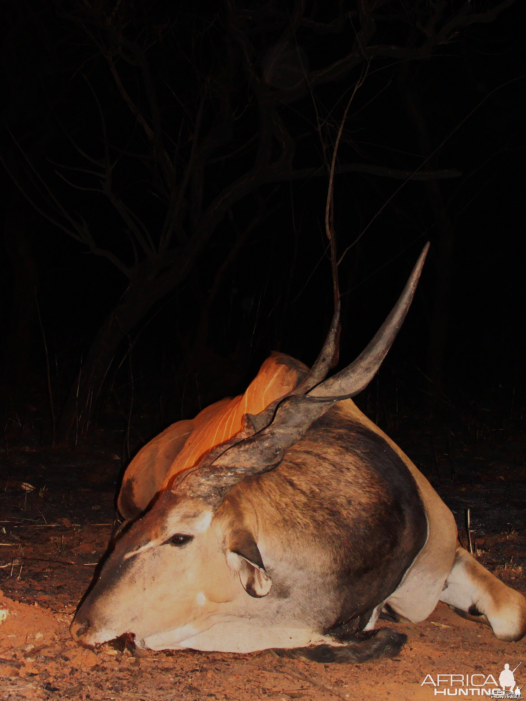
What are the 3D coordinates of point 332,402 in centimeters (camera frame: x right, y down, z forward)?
(23, 18, 222)

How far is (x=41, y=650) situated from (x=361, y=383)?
145 centimetres

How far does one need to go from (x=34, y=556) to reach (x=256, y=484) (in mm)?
1567

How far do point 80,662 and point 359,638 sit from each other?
97cm

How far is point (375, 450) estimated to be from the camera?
106 inches

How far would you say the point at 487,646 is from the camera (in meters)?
2.53

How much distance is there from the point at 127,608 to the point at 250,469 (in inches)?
23.2

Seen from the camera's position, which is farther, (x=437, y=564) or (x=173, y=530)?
(x=437, y=564)

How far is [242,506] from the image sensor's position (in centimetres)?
221

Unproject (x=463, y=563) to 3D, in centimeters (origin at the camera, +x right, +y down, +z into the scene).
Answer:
(82, 87, 269)

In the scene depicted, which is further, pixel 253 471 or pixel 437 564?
pixel 437 564

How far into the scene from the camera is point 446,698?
7.13 feet

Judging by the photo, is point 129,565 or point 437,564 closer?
point 129,565

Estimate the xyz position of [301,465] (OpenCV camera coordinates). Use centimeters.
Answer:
(15, 44, 255)

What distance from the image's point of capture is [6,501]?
13.8 ft

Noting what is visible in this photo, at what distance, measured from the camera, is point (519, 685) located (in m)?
2.26

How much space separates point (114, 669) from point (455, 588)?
1.38 meters

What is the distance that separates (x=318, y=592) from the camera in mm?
2229

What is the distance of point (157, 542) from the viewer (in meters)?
2.14

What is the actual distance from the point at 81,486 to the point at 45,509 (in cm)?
59

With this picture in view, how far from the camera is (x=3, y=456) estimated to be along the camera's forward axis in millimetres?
5312
